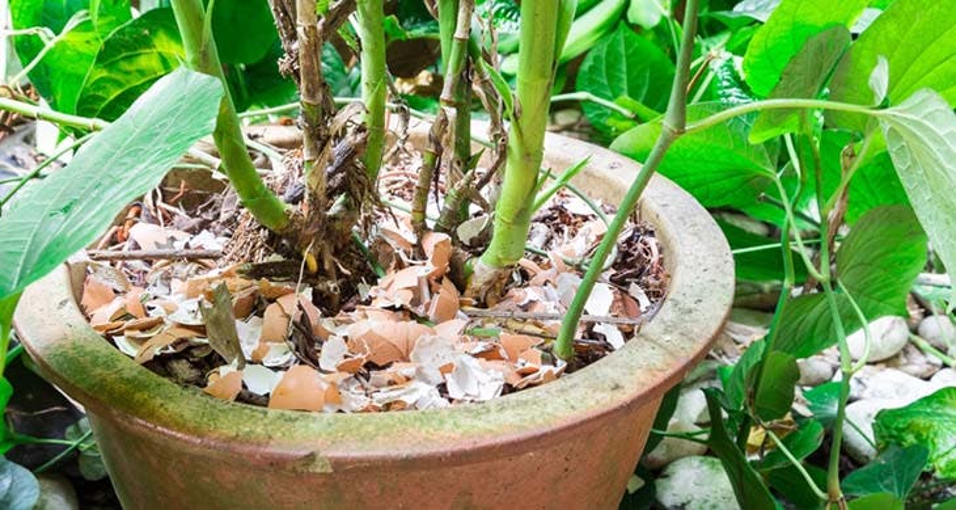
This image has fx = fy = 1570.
The twig located at 548,316 — real length? Measure in cm. Return JSON.

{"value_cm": 10.2}

Length of the green plant stem located at 775,106 (longest side)? Measure in cm. Return JSON.

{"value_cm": 8.9}

Determine the physical width of the wilted leaf located at 223,327. Measure in cm. Return JSON.

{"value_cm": 1.5}

